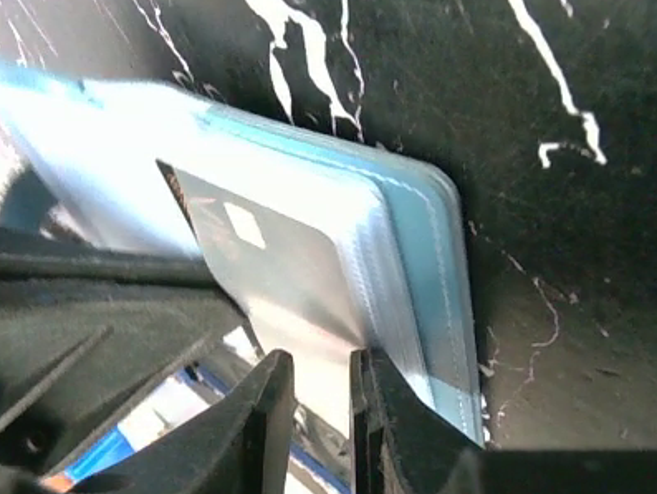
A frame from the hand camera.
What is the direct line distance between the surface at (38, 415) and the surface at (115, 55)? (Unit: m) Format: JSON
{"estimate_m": 0.10}

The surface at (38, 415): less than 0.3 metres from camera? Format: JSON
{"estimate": true}

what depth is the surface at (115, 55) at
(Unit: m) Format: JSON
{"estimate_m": 0.18}

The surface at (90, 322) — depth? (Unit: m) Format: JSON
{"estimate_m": 0.17}

